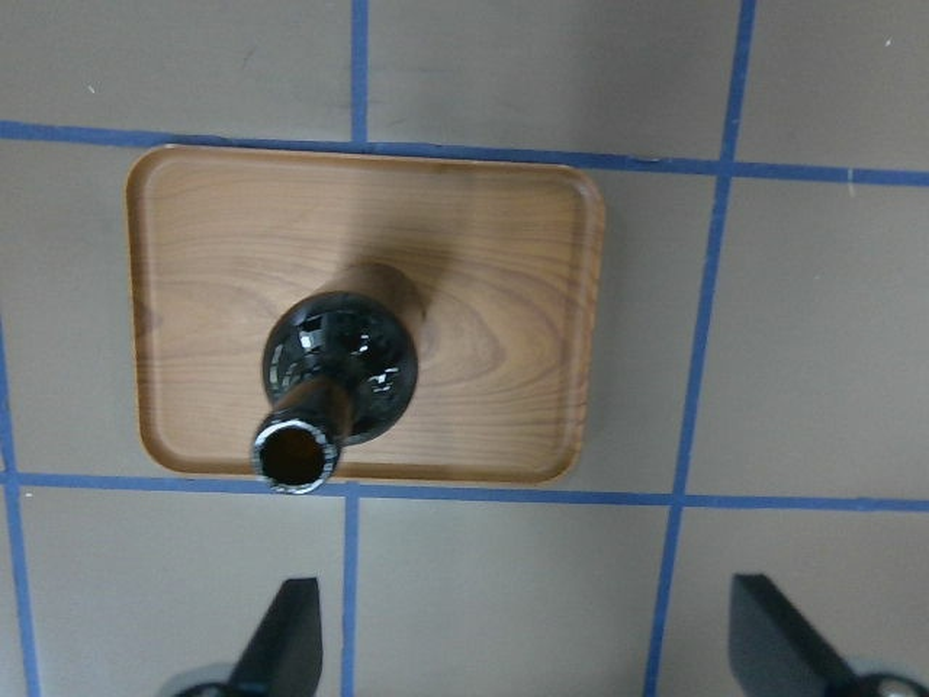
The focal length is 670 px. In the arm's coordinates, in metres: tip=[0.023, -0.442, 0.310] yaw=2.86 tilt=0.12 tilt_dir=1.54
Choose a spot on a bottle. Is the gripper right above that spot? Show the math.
Bottle: at (340, 363)
Where the gripper would land: (472, 333)
Offset right in the picture ≈ -0.062 m
Offset up in the picture ≈ 0.025 m (measured parallel to the ground, though from here the point appears below the landing spot)
Picture right, in the arm's axes = (cos(yaw), sin(yaw)) = (cos(2.86), sin(2.86)) = (-0.961, 0.278)
Picture up, in the arm's axes = (-sin(yaw), cos(yaw)) = (-0.278, -0.961)
Move = offset right × picture right + offset up × picture up = -0.062 × (-0.961, 0.278) + 0.025 × (-0.278, -0.961) = (0.053, -0.041) m
Target = tip + move = (0.023, -0.442) + (0.053, -0.041) = (0.076, -0.483) m
Distance to move = √(0.053² + (-0.041)²) = 0.067 m
Lined up (within 0.02 m)? 0.067 ≥ 0.02, so no
